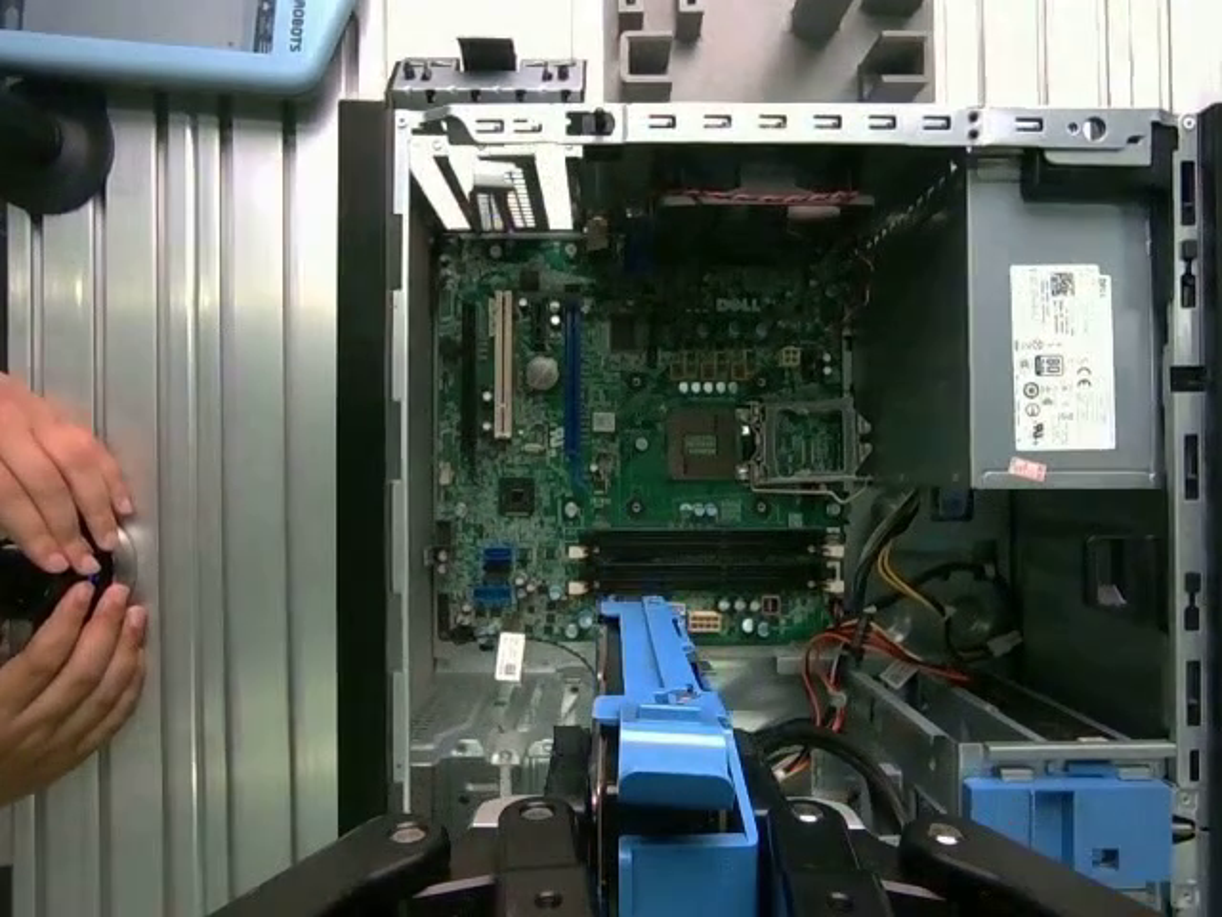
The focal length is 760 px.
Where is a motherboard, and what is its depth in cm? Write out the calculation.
Location: (646, 428)
Opposite edges: (438, 441), (856, 441)
Apparent size = 856 - 438 = 418 px
True size ≈ 24.3 cm
Depth = focal length * true size / apparent size = 760 * 24.3 / 418 = 44.2 cm
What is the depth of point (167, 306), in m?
0.470
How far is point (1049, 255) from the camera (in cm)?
31.5
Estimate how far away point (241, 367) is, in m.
0.470
